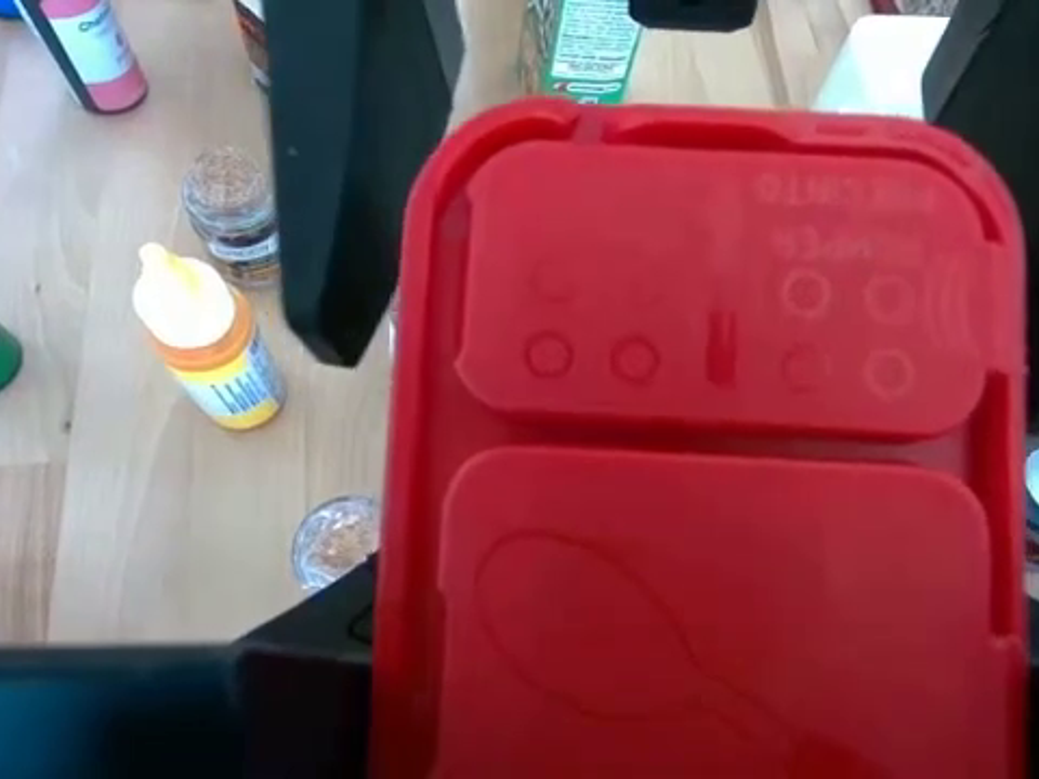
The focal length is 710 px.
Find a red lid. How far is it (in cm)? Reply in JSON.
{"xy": [702, 570], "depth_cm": 4.9}
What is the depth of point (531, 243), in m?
0.052
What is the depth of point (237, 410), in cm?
28.5
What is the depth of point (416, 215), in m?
0.055
